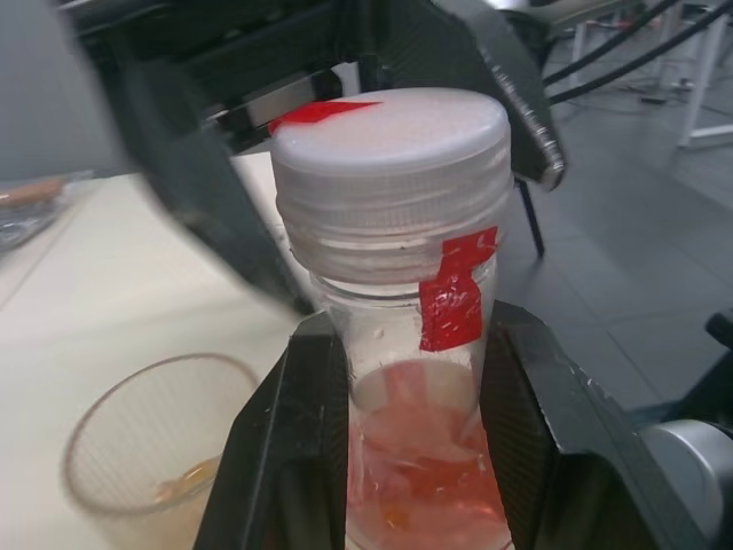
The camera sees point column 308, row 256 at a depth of 6.5 centimetres.
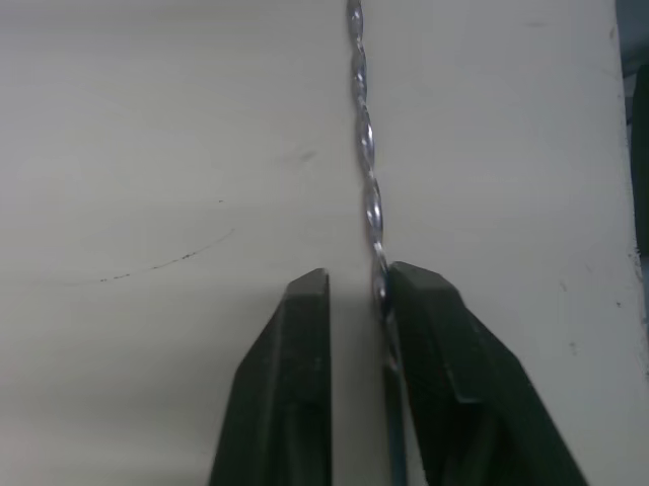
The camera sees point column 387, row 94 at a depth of 11.5 centimetres.
